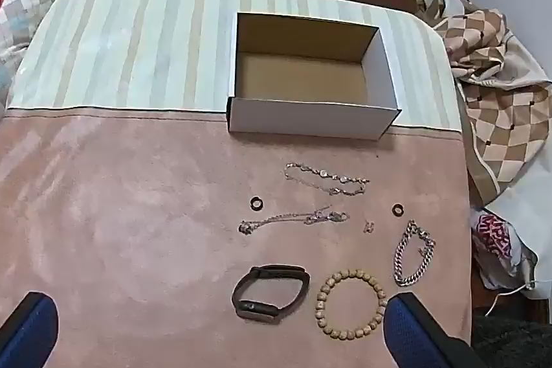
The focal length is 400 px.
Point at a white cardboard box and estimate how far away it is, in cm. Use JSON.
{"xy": [314, 77], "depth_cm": 47.5}
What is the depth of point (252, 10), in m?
0.518
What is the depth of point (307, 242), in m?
0.401
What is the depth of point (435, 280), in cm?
38.5
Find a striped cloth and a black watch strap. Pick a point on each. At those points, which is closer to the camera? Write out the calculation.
Striped cloth: pixel (142, 48), depth: about 48.9 cm
Black watch strap: pixel (256, 311), depth: about 36.9 cm
Depths: 36.9 < 48.9
Answer: black watch strap
